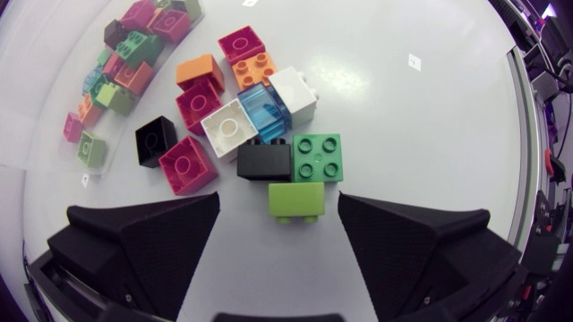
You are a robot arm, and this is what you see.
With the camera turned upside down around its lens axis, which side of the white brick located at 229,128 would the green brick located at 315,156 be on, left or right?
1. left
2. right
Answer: 1
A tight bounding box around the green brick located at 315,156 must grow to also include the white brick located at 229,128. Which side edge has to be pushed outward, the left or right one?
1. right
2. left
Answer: 2
